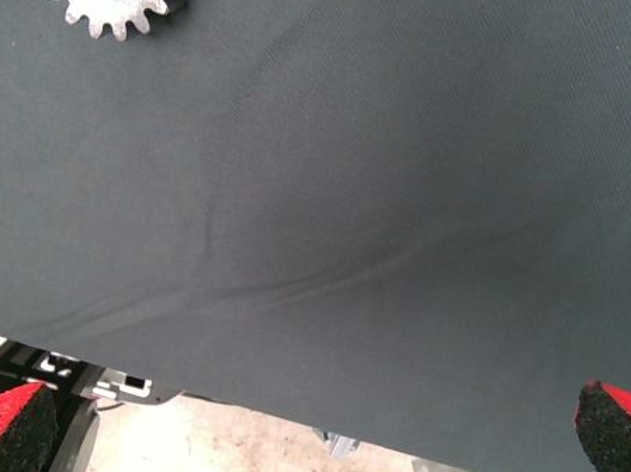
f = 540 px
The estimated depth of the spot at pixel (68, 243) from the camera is 22.6 cm.
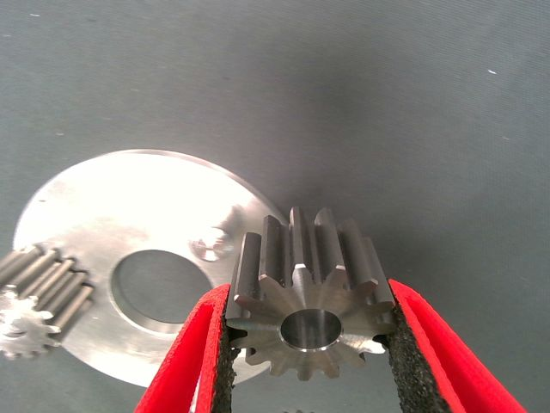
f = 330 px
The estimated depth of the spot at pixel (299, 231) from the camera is 8.5 cm.
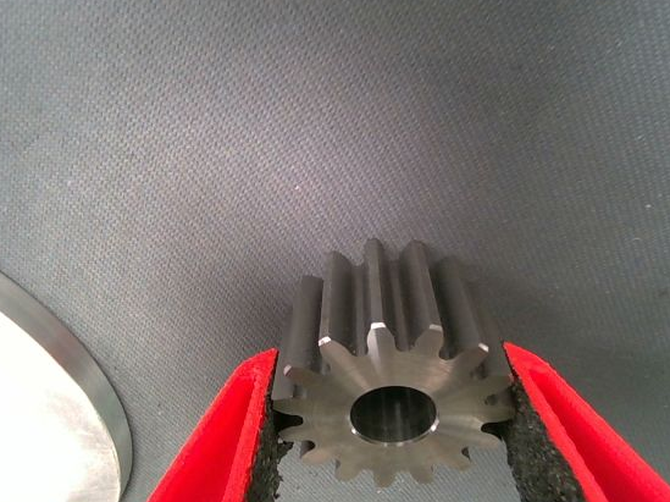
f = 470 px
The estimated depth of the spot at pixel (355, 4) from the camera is 7.0 cm.
